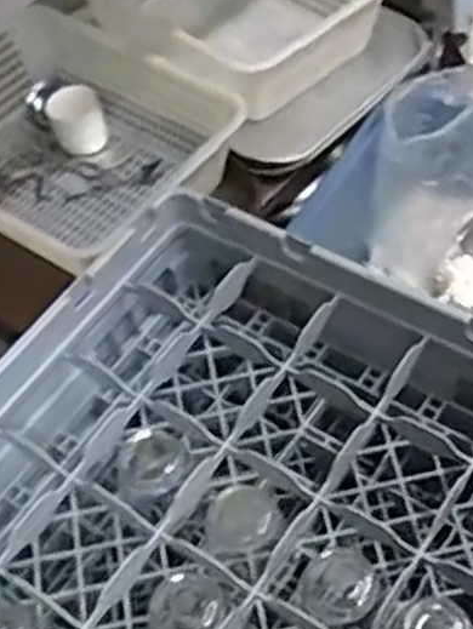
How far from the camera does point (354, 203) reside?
124.8 cm

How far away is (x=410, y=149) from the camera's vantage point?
113.5 centimetres

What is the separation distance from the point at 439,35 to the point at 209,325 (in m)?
0.682

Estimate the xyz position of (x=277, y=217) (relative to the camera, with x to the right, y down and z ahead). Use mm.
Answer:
(62, -141, 1305)

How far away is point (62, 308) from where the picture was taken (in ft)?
2.637

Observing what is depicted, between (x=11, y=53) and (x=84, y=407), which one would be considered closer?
(x=84, y=407)

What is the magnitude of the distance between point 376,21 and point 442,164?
0.892ft

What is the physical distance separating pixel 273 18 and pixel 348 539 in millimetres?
876

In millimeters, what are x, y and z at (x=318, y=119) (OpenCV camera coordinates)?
(119, -277, 1272)

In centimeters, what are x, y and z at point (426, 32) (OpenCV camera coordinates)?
(27.3, -40.0, 127.1)

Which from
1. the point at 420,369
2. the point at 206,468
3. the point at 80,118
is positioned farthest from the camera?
the point at 80,118

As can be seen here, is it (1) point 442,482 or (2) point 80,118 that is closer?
(1) point 442,482

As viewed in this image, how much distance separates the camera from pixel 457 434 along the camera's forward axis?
2.684 feet

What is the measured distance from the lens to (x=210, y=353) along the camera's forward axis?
0.899 meters

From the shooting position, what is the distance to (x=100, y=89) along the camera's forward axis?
3.923 ft

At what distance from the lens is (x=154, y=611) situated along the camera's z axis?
0.691m

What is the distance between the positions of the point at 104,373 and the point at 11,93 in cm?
62.0

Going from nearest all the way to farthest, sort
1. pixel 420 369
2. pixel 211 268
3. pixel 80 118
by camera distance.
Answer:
pixel 420 369 < pixel 211 268 < pixel 80 118

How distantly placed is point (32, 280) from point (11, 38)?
33.2 centimetres

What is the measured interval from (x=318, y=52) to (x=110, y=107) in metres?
0.289

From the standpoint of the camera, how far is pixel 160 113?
1.196 metres

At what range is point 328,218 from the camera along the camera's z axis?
128.3 centimetres

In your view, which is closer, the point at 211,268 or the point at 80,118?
the point at 211,268
